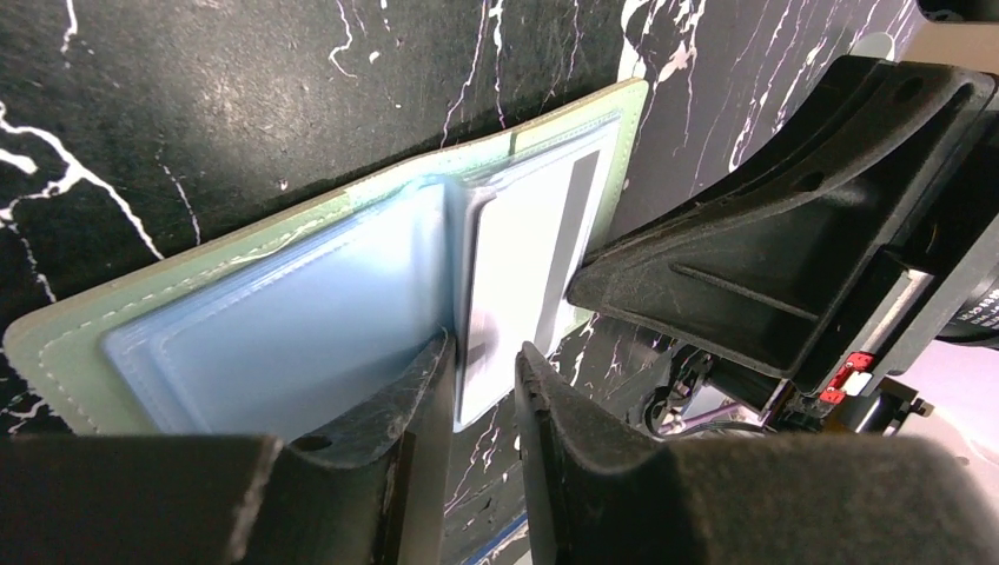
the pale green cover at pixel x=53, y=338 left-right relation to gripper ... left
